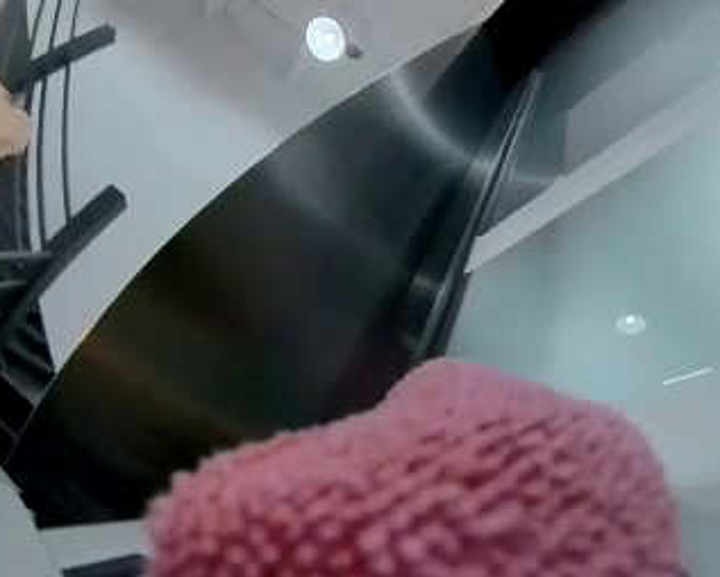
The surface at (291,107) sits 3.56 m from the camera.
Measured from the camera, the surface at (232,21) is 3.61 m away.
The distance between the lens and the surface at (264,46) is 3.70 m.
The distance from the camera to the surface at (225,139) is 3.01 m.
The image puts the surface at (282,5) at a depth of 3.29 m.
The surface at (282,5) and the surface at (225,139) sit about 1.75 m from each other.
